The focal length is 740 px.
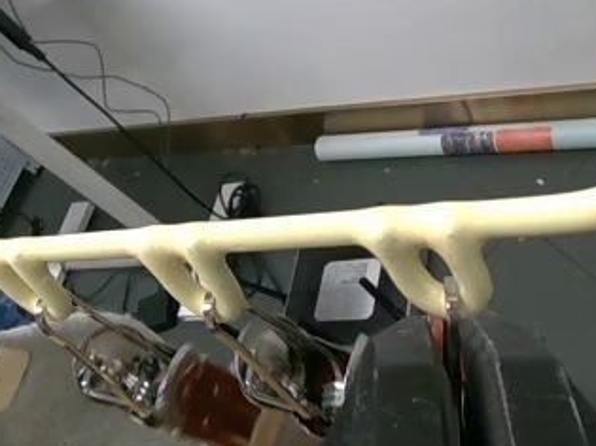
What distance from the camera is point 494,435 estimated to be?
7.0 cm

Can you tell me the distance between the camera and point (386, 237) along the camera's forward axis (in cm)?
9.7

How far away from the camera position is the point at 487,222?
94mm

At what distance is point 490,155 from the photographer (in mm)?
1334
